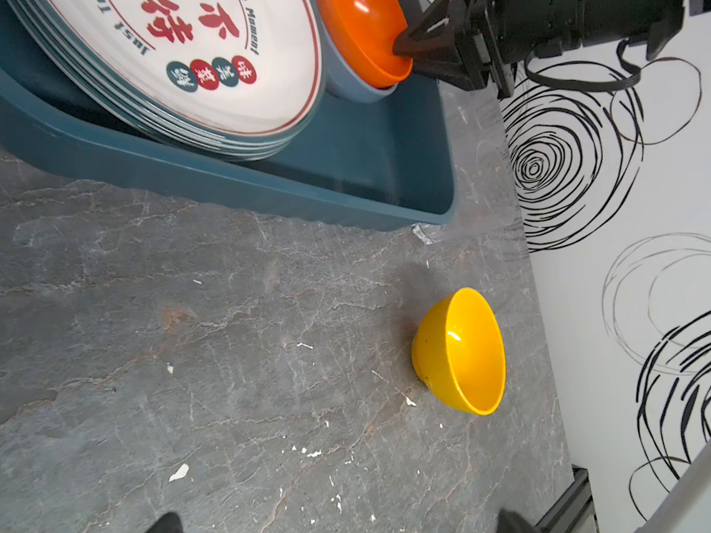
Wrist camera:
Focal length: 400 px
### How far are the pincers' tips from the blue bowl at 347,85?
33.7 centimeters

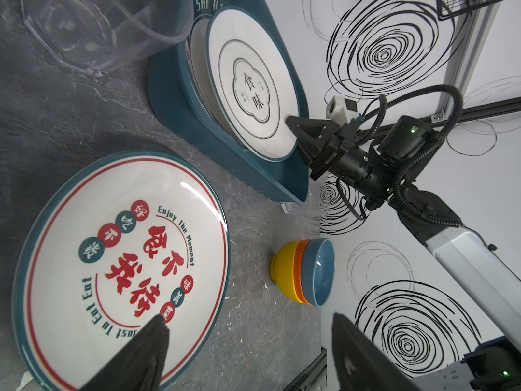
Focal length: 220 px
### How far are the pincers' tips from the red-lettered plate at 122,264?
14.1 centimeters

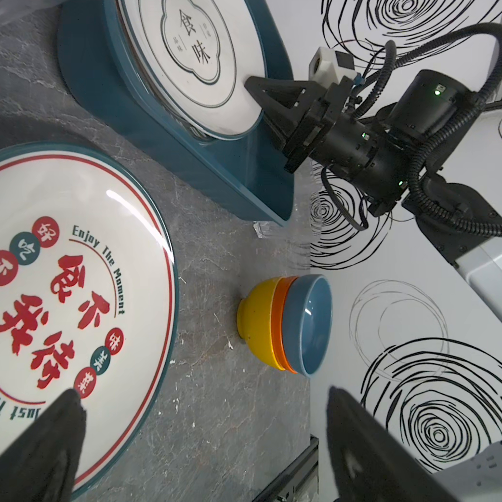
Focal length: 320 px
### How far are the pincers' tips from the red-lettered plate at 17,314?
14.0 centimeters

